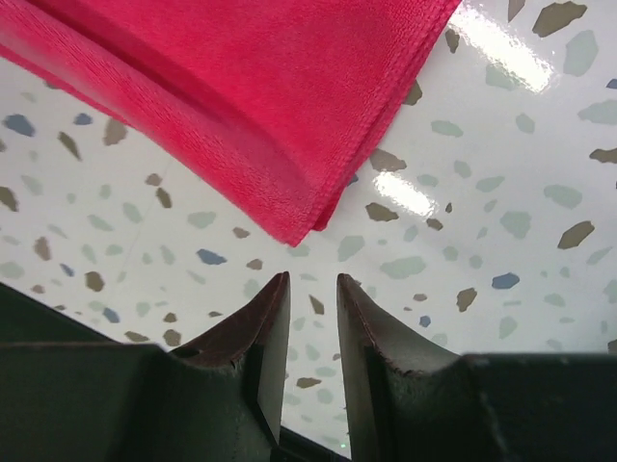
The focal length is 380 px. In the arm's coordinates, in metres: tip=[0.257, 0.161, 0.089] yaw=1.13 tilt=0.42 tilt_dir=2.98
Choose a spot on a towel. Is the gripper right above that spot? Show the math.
Towel: at (271, 95)
Where the gripper would land: (327, 219)
Error right in the image ≈ -0.027 m
Error up in the image ≈ 0.062 m
Image right, in the arm's axes = (cos(yaw), sin(yaw)) = (cos(1.13), sin(1.13)) = (0.427, 0.904)
Image up, in the arm's axes = (-sin(yaw), cos(yaw)) = (-0.904, 0.427)
Move = error right × image right + error up × image up = -0.027 × (0.427, 0.904) + 0.062 × (-0.904, 0.427) = (-0.068, 0.002) m
New position = tip + move = (0.257, 0.161) + (-0.068, 0.002) = (0.189, 0.163) m
Distance to move = √((-0.068)² + 0.002²) = 0.068 m
Lined up (within 0.02 m)? 0.068 ≥ 0.02, so no
